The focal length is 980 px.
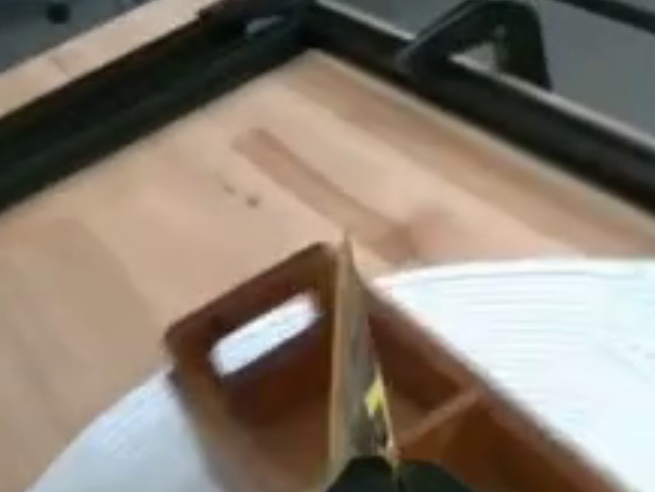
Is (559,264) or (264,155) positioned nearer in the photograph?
(559,264)

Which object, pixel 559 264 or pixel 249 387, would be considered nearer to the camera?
pixel 249 387

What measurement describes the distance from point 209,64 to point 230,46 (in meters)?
0.02

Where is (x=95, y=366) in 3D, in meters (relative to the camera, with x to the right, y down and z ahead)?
(-0.101, 0.053, 0.424)

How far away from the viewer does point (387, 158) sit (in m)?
0.51

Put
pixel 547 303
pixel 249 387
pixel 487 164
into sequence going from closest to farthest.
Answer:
pixel 249 387, pixel 547 303, pixel 487 164

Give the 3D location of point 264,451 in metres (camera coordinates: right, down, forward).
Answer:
(-0.023, 0.075, 0.353)

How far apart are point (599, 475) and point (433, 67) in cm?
31.2

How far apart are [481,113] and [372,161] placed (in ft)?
0.20

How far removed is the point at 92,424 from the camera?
39.4 centimetres

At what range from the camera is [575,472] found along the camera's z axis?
265 millimetres

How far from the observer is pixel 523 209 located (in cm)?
44.5

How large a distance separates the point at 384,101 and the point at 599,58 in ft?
5.64

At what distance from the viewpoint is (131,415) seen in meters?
0.39

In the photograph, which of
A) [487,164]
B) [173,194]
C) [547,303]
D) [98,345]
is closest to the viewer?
[547,303]

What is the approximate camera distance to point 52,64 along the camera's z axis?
695mm

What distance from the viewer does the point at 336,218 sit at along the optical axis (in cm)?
47.1

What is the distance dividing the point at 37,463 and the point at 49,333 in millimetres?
82

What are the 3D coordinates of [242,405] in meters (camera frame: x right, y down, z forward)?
(-0.031, 0.058, 0.354)

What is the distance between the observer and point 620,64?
2.12 meters

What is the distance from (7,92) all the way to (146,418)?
363mm

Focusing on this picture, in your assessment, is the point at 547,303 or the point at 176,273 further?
the point at 176,273

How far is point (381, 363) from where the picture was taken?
13.84 inches
